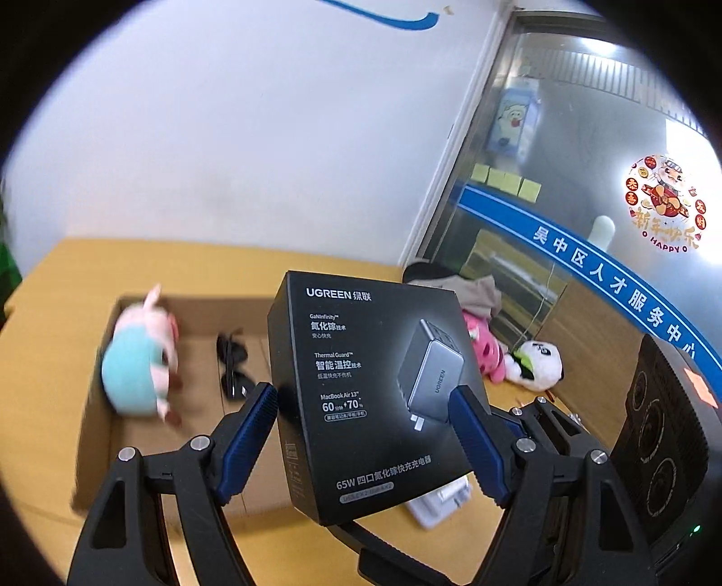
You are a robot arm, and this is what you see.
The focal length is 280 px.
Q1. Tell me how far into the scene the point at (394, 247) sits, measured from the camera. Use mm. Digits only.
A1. 1093

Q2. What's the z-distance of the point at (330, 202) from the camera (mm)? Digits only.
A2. 864

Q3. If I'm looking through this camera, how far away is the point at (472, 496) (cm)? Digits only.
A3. 33.1

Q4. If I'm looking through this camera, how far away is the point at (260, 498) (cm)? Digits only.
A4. 24.6

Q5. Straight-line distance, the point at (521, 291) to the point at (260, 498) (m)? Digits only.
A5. 0.918

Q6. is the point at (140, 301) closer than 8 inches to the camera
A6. No

